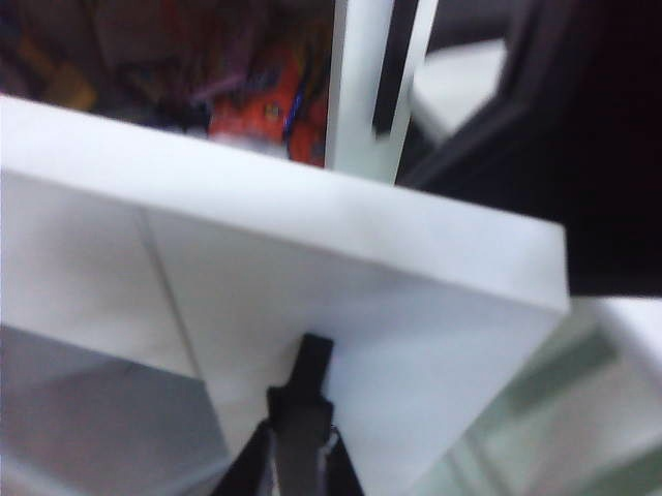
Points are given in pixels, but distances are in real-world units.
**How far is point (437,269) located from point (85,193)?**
About 2.5 inches, straight-line.

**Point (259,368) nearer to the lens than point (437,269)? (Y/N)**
N

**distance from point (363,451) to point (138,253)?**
The distance is about 3.3 inches.

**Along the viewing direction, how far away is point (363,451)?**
Roughly 5.3 inches from the viewpoint.

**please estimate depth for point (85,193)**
3.2 inches, roughly.

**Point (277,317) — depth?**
It's about 3.8 inches away.

